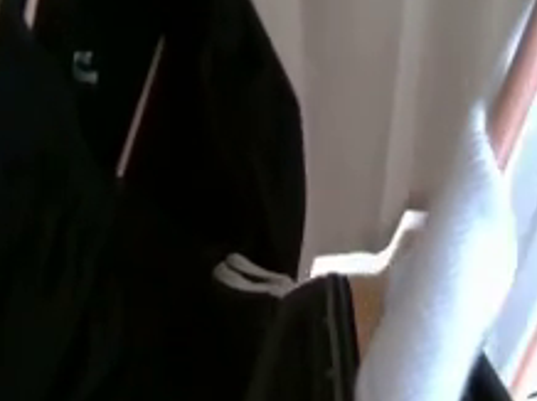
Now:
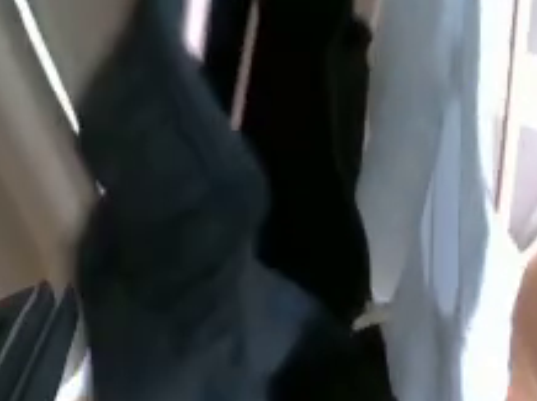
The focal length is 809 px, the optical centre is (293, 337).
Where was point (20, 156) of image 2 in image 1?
out of view
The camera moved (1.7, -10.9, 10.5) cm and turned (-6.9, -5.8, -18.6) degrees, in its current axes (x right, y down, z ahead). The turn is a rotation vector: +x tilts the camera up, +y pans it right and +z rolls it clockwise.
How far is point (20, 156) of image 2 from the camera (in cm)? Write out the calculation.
Same point in image 1: out of view, so can't triangulate
Depth ≈ 80.3 cm
